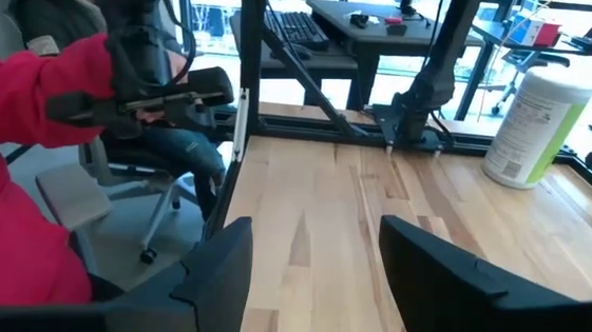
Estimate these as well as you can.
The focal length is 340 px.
Question: Which of these is closer to the viewer: the surface at x=533, y=212 or the surface at x=32, y=125?
a) the surface at x=32, y=125
b) the surface at x=533, y=212
Answer: a) the surface at x=32, y=125

Question: Estimate the camera's range to the surface at x=119, y=231.
a) 5540 millimeters
b) 2385 millimeters
c) 3635 millimeters
d) 1565 millimeters
Answer: d) 1565 millimeters

Question: Give the 3D distance separating the surface at x=360, y=44 and the surface at x=32, y=125.
a) 1349 millimeters
b) 857 millimeters
Answer: b) 857 millimeters

Question: How far is the surface at x=154, y=227 from me, looking through this camera?
a) 1537 millimeters
b) 1096 millimeters
Answer: a) 1537 millimeters

Question: Distance of the surface at x=14, y=232 from the lens?
a) 117 millimeters
b) 227 millimeters
c) 440 millimeters
Answer: c) 440 millimeters

Question: What is the direct line distance between the surface at x=154, y=227 and the surface at x=14, y=232?
a) 2100 millimeters
b) 3849 millimeters
c) 1146 millimeters
Answer: c) 1146 millimeters

Question: I want to know how far the surface at x=360, y=44 is from the camera.
a) 1020 millimeters
b) 552 millimeters
Answer: a) 1020 millimeters

